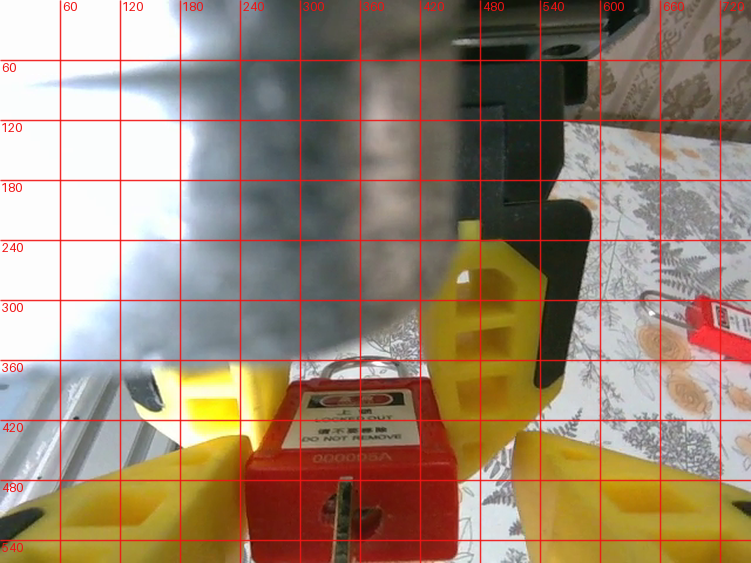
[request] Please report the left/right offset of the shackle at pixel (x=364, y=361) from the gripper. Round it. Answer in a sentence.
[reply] The horizontal offset in the image from the tool tip to the shackle at pixel (x=364, y=361) is 1 cm left.
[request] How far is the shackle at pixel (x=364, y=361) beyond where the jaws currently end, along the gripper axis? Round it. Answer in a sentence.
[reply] The approach depth from the fingertips to the shackle at pixel (x=364, y=361) is about 18 cm.
